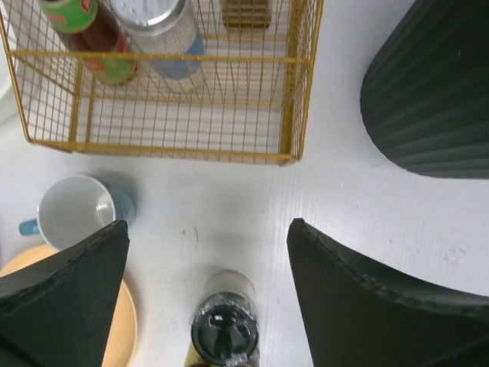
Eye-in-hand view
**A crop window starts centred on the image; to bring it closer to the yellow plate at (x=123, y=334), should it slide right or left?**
Left

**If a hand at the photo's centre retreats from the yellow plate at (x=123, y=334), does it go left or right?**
Right

